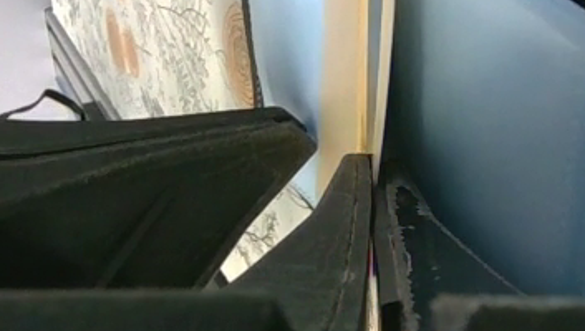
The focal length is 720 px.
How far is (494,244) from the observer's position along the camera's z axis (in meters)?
0.118

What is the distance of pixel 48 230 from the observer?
0.567 feet

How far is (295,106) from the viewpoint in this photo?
191 mm

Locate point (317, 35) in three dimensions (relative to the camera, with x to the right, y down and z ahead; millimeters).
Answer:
(6, -30, 165)

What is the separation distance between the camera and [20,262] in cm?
17.5

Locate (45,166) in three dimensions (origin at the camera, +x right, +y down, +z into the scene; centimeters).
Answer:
(-5.5, 0.0, 17.2)

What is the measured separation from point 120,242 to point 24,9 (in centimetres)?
57.9

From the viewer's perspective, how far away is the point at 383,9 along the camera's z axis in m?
0.127

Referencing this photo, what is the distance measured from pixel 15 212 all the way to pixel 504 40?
0.369 ft

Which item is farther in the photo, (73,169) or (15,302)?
(73,169)

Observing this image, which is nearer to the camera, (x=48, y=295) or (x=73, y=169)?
(x=48, y=295)

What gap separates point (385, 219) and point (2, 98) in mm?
687

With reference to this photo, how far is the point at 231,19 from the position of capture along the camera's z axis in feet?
0.788

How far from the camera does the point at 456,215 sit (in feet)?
0.414

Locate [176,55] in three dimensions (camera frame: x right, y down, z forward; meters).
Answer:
(-0.049, -0.048, 0.315)

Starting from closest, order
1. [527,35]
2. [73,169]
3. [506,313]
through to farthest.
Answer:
[506,313]
[527,35]
[73,169]

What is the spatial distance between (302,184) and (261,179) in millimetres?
27

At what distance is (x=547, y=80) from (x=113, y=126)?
0.119 meters

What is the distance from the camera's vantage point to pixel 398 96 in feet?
0.445

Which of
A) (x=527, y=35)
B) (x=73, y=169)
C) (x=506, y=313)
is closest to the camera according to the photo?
(x=506, y=313)

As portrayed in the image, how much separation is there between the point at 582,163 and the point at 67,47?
58.8 cm

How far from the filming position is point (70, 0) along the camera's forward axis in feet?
1.835
